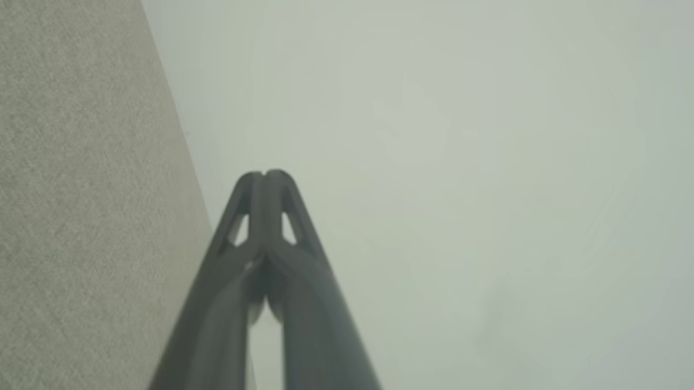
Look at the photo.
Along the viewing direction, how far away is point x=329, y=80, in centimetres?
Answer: 62.3 centimetres
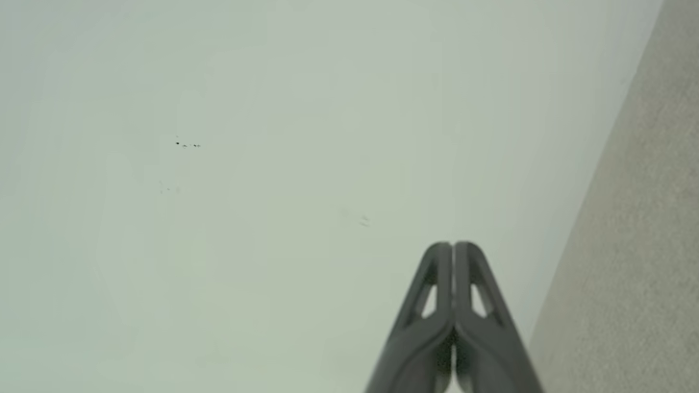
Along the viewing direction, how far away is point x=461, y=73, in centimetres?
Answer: 55.0 centimetres
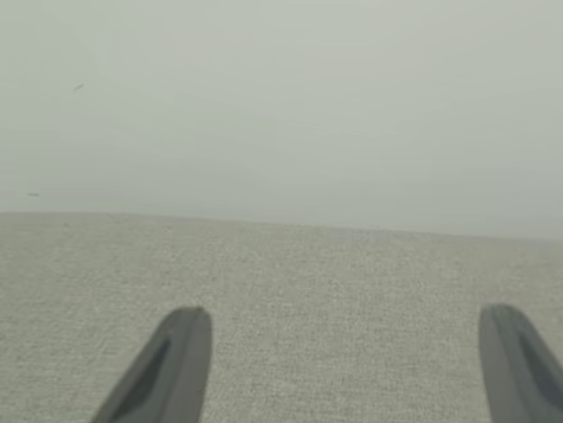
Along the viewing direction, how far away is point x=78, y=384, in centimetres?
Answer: 32.6 centimetres
